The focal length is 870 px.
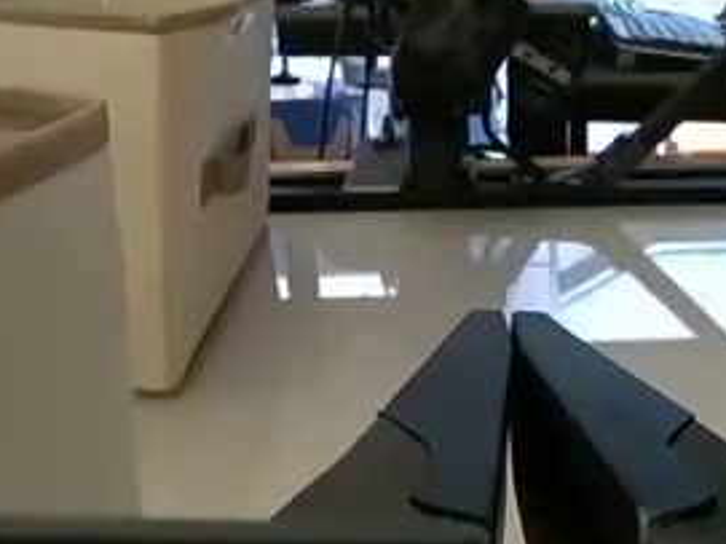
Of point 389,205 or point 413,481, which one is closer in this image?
point 413,481

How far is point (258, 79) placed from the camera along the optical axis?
60.6 cm

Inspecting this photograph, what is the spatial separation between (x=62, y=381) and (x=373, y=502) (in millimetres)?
147

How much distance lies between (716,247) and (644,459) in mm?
638

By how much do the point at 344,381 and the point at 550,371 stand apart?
419 mm

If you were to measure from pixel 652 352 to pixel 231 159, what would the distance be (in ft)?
0.94

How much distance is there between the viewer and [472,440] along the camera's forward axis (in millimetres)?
71

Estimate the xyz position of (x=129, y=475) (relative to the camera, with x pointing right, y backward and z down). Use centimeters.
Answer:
(-6.0, -23.4, 5.3)

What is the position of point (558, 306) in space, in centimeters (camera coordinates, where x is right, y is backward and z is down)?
(13.1, -57.4, 2.3)

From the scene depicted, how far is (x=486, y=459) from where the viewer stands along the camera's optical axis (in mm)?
68

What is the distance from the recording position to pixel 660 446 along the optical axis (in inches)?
2.70

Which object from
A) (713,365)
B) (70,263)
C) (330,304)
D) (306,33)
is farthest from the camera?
(306,33)

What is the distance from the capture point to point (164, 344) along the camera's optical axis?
482mm

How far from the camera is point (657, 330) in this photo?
53.8 cm

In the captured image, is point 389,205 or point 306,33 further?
point 306,33

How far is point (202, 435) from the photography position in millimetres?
458

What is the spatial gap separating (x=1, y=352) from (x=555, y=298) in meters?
0.47

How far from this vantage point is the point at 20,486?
0.18 metres

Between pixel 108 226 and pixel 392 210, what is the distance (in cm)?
57.3

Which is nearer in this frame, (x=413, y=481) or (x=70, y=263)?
(x=413, y=481)

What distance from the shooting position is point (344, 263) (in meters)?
0.67

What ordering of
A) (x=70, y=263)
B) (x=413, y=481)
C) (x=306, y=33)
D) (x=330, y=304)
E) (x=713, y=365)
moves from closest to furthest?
(x=413, y=481), (x=70, y=263), (x=713, y=365), (x=330, y=304), (x=306, y=33)

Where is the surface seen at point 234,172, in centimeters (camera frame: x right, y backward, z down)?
(-8.3, -56.7, -6.5)
